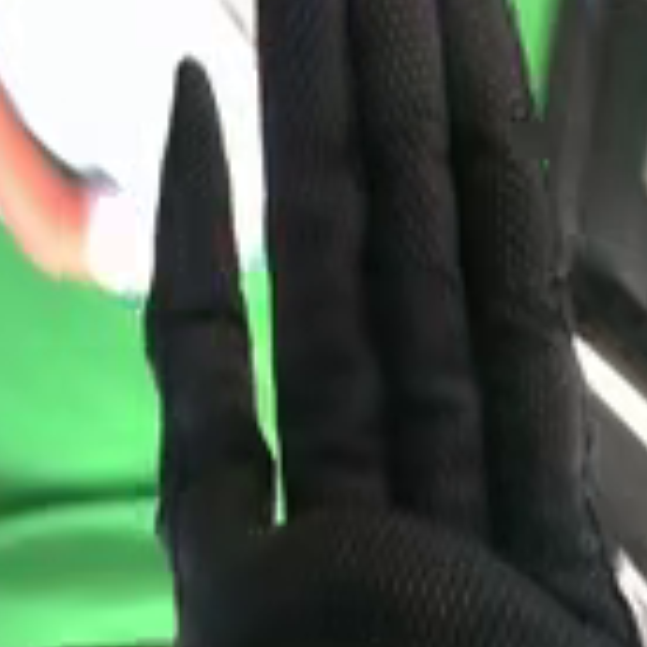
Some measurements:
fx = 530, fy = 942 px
Of the spot at x=77, y=550 and the spot at x=579, y=297, the one nearer the lens is the spot at x=77, y=550.
The spot at x=72, y=583 is at a depth of 1.48 m.
From the look of it, the spot at x=644, y=513 is 2.17 m from the camera.
Along the camera's viewing axis, the spot at x=35, y=293 is 1.33 m out.
Along the camera's viewing axis, the spot at x=63, y=522 is 1.45 m out.
The camera is separated from the spot at x=72, y=527 by 1.46 m.
A straight line from the spot at x=35, y=293 to the spot at x=72, y=583 would be 0.46 m long.
